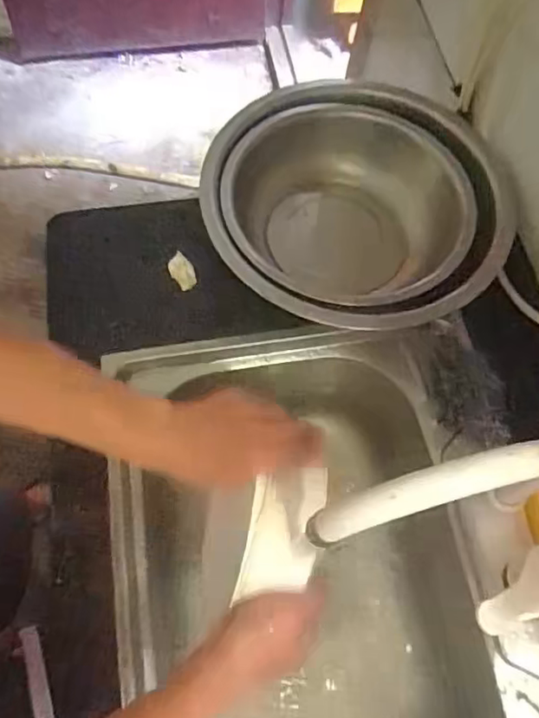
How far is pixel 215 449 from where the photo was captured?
466 mm

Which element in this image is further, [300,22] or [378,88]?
[300,22]

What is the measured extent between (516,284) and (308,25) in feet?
5.600

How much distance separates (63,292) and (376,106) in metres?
0.451

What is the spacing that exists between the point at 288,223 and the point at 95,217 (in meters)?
0.244

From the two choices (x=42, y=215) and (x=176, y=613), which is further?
(x=42, y=215)

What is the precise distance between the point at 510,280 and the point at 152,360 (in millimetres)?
395

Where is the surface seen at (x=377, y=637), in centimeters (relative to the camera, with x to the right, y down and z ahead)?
(11.9, 30.8, 65.7)

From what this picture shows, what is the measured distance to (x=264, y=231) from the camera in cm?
77.1

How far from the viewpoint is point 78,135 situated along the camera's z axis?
5.860 ft

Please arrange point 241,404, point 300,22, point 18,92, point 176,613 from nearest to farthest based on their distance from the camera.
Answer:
point 241,404, point 176,613, point 18,92, point 300,22

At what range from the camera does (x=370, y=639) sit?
657mm

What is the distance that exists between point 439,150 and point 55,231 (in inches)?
18.84

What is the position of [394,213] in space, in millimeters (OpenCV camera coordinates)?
(156, -183, 740)

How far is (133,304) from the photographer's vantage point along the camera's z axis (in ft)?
2.434

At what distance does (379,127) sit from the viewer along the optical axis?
0.715 m

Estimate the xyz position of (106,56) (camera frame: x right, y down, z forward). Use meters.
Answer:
(-0.492, -0.910, 1.748)

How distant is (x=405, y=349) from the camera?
0.676 metres

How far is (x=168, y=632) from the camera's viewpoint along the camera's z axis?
649 mm

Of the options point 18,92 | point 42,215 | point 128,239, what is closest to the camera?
point 128,239

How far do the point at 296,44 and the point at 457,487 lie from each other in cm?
198.1

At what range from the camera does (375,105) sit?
2.331 feet

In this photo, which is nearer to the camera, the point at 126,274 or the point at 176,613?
the point at 176,613
